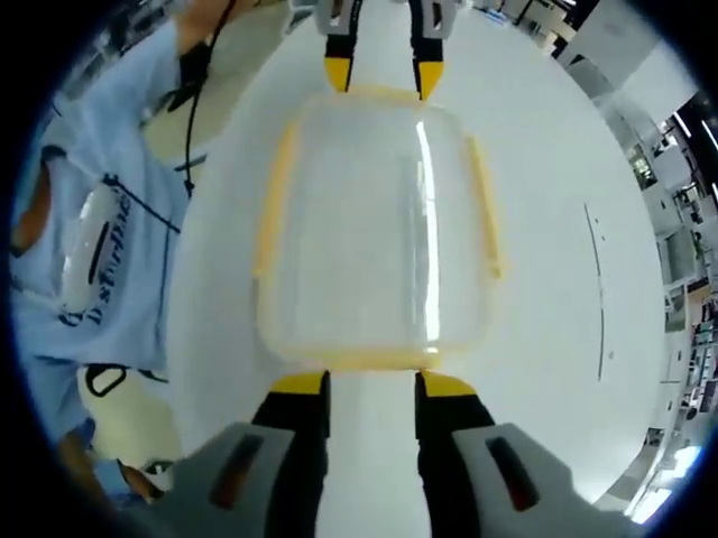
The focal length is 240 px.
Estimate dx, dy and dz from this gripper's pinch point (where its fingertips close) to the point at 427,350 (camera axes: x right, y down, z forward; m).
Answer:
(0.037, 0.014, 0.067)

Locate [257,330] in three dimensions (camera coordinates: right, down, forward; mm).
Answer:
(-100, 51, 182)

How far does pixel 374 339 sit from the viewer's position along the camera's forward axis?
192 mm

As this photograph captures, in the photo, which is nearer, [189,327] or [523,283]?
[189,327]

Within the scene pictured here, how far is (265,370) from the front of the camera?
0.574 feet

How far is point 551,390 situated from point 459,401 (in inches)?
9.25

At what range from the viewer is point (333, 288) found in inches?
7.80

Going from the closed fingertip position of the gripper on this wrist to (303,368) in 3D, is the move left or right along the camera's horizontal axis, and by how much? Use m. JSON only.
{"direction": "left", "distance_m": 0.070}

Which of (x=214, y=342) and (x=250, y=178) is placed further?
(x=250, y=178)

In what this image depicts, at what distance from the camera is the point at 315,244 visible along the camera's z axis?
0.669 ft

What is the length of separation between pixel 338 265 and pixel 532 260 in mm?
217

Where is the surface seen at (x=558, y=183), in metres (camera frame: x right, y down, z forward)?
(0.296, -0.141, 0.272)

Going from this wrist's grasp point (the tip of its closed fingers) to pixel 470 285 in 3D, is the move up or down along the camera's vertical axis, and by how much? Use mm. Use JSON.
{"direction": "up", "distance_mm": 42}

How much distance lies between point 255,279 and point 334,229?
8.6 cm

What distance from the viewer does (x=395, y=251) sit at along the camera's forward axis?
21.2 centimetres

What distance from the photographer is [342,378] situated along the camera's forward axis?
182 mm

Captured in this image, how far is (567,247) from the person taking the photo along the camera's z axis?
24.5cm

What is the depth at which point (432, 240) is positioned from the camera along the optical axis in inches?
8.59

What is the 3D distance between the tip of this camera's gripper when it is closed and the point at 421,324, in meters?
0.079

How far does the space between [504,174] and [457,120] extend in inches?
3.99

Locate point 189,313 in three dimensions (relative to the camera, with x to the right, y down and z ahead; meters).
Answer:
(-0.178, 0.041, 0.174)

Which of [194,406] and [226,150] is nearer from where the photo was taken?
[194,406]

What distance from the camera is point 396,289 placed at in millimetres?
204

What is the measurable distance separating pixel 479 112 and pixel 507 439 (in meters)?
0.400

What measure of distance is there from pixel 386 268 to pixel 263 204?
0.135 meters
